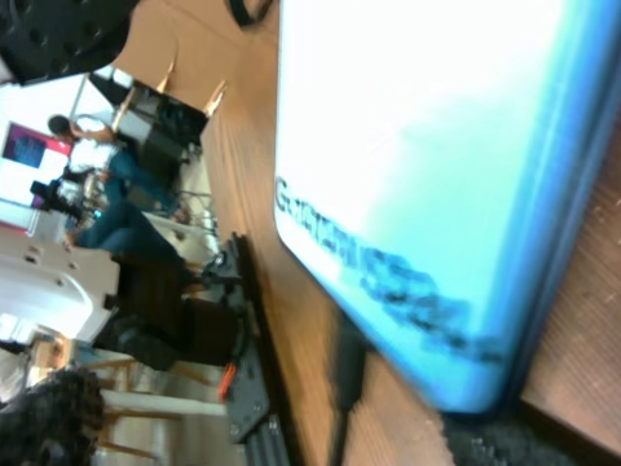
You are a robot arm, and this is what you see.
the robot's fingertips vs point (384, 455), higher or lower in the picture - Higher.
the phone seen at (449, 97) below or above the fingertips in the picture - Above.
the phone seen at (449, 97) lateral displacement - Right by 21 millimeters.
